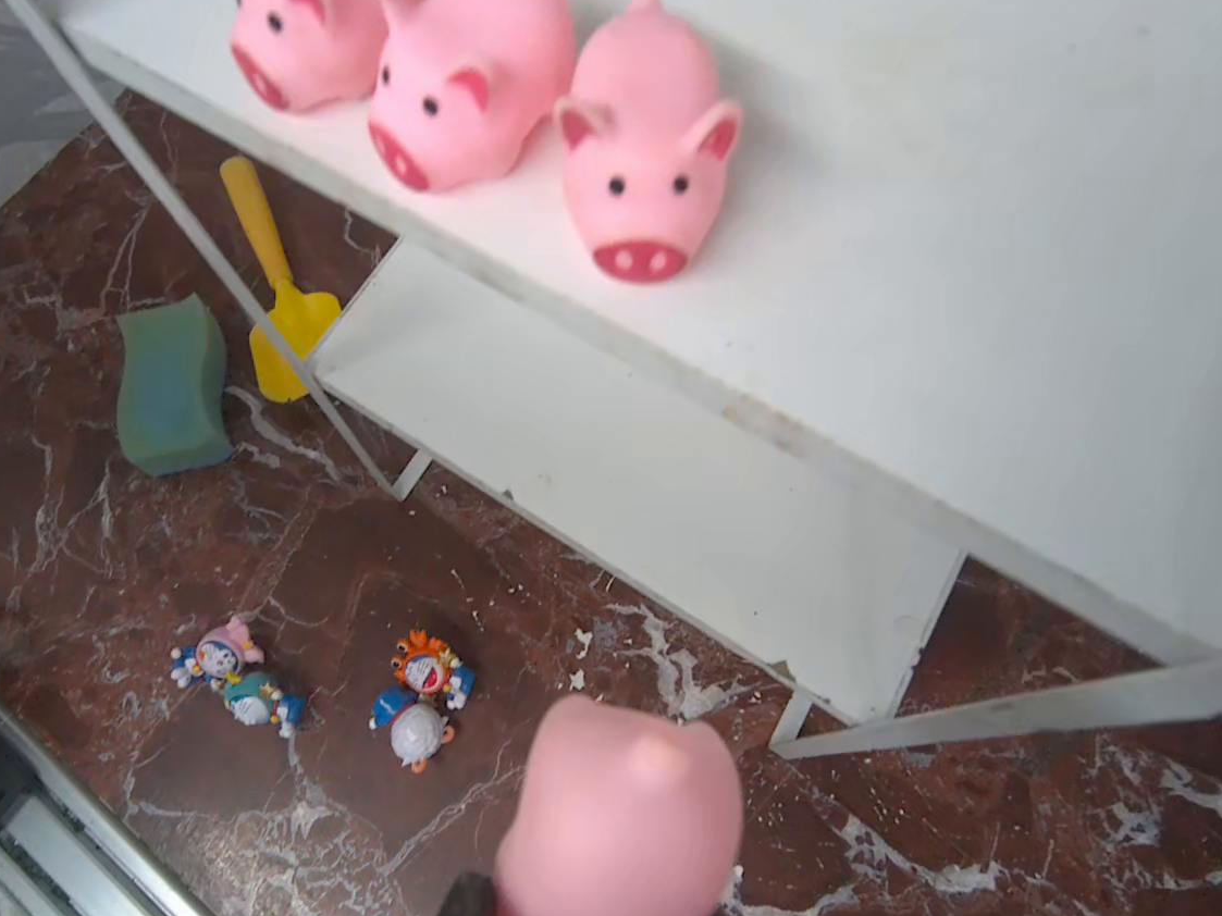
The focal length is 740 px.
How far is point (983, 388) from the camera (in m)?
0.136
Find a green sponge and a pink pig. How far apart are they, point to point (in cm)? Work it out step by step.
Green sponge: pixel (173, 435), depth ≈ 48.6 cm
Pink pig: pixel (310, 23), depth ≈ 14.7 cm
Difference across the image ≈ 21.7 cm
Depth difference = 48.6 - 14.7 = 33.9 cm
Total distance = sqrt(difference across the image^2 + depth difference^2) = sqrt(21.7^2 + 33.9^2) = 40.3 cm
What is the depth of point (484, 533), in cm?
48.7
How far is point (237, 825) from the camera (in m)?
0.435
